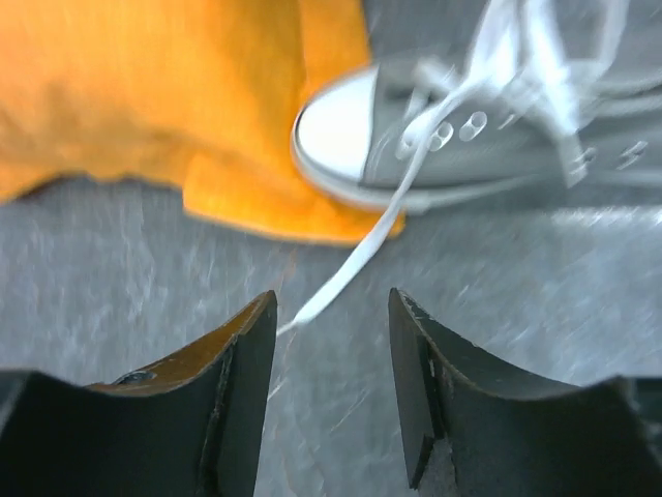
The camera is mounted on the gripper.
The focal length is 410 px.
> If a robot told to pick up whichever of the white toe cap located at <334, 129> or the shoe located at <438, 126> is on the right grabbed the wrong one, which did it grab?
[A] the shoe [B] the white toe cap
[B]
> Is a right pan the correct fix for the shoe being off-centre?
[A] yes [B] no
[A]
